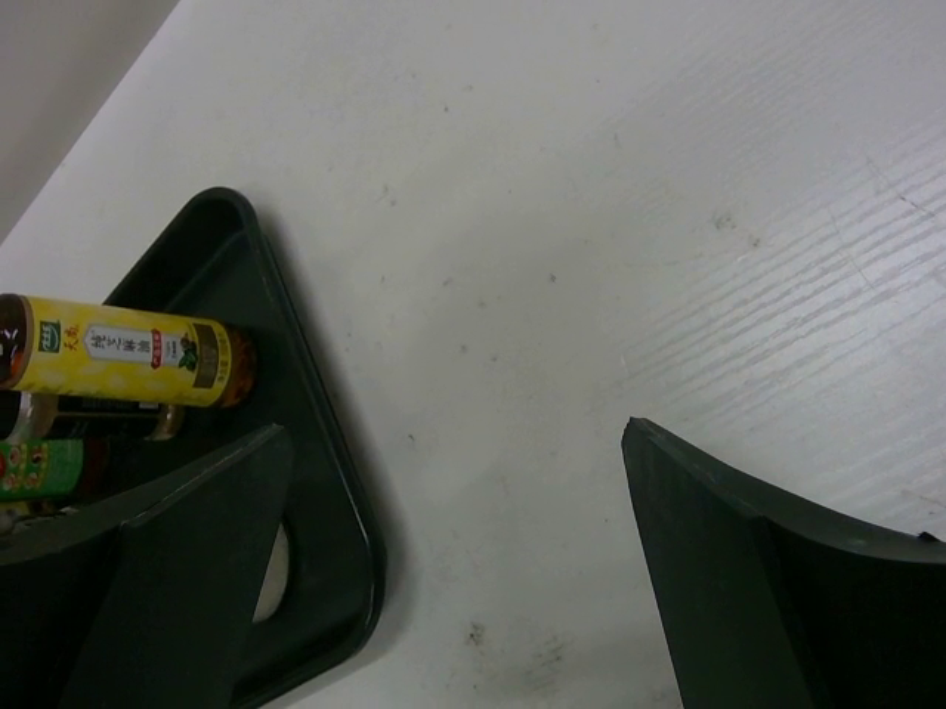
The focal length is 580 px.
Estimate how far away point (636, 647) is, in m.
0.187
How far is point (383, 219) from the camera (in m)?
0.265
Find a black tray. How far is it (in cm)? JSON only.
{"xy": [212, 266], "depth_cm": 32.8}
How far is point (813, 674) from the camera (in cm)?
6.8
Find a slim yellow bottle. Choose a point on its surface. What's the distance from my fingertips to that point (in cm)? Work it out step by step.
Where the fingertips would meet: at (456, 435), depth ≈ 14.9 cm
Slim yellow bottle: at (61, 346), depth ≈ 22.1 cm
Ahead = object depth − fingertip depth = 22.1 − 14.9 = 7.2 cm
Right of the fingertips ≈ -15.5 cm
Down from the fingertips ≈ -2.4 cm
Total distance = √(ahead² + right² + down²) = √(7.2² + (-15.5)² + (-2.4)²) = 17.3 cm
